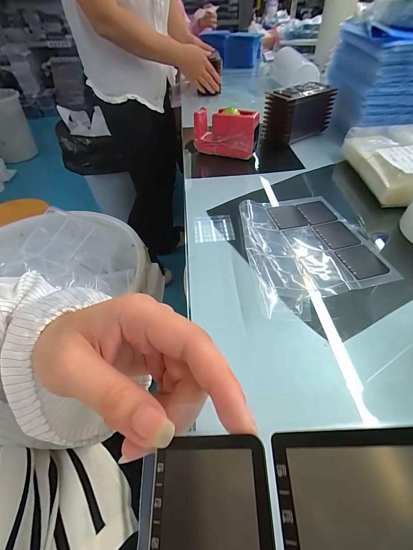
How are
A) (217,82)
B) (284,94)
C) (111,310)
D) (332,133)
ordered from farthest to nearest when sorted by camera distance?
(217,82) → (332,133) → (284,94) → (111,310)

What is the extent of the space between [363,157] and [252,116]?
0.728 feet

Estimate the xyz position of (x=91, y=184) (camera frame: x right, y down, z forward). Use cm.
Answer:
(-59.0, -46.4, 134.7)

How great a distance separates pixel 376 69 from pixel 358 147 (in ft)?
0.427

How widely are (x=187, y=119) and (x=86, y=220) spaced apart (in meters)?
0.637

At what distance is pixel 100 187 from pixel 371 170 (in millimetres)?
1228

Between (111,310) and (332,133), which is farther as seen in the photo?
(332,133)

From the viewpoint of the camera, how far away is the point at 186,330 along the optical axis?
124mm

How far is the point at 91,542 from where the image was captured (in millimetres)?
236

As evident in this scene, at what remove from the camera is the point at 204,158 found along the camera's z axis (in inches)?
23.91

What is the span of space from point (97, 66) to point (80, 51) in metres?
0.097

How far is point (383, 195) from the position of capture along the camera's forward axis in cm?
43.2

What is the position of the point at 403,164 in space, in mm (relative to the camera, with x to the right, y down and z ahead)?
(316, -178, 423)

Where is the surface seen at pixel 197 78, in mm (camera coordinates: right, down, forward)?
(-31, -642, 861)

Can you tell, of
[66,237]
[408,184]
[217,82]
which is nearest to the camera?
[408,184]

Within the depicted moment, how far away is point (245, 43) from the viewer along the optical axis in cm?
117.4

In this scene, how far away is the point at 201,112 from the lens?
1.820ft

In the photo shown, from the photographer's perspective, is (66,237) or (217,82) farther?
(217,82)

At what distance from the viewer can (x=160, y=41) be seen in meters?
0.746

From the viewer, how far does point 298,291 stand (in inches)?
12.65

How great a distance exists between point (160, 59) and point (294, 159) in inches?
20.39

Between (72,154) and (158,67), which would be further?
(72,154)

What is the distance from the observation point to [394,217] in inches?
17.03
